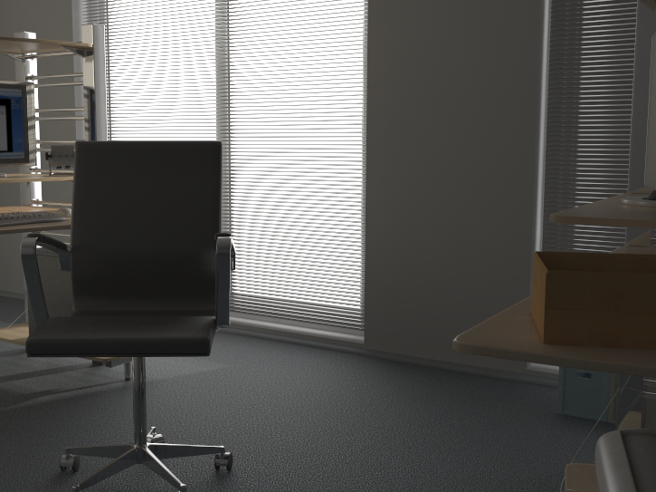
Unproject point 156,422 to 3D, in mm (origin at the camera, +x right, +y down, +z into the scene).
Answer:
(-640, 661, 2978)

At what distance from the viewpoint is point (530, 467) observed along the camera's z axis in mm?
2645

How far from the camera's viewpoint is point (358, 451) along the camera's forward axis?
2.74 metres

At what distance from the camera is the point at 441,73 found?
3.62 meters

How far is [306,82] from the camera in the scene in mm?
4189

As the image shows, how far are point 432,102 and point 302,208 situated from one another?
0.98 m

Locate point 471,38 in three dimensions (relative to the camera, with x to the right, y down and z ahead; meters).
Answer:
(0.62, -0.90, 3.53)

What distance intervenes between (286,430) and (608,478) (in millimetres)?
1546

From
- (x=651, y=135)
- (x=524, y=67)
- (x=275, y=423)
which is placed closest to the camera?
(x=651, y=135)

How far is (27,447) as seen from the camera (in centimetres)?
272

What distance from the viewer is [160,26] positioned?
14.7 ft

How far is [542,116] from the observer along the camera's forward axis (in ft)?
11.5

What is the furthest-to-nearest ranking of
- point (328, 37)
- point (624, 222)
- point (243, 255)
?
1. point (243, 255)
2. point (328, 37)
3. point (624, 222)

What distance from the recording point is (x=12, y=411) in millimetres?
3065

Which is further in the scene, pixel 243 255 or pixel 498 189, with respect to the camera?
pixel 243 255

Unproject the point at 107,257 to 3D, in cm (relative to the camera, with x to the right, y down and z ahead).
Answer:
(-71, 4, 253)

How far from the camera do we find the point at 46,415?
3.03 m

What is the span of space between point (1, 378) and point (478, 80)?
248cm

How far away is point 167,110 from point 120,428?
7.57 ft

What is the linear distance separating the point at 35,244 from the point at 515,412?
1933 millimetres

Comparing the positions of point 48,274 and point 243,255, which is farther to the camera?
point 243,255

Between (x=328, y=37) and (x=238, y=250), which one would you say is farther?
(x=238, y=250)

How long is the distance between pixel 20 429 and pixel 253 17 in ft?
7.80
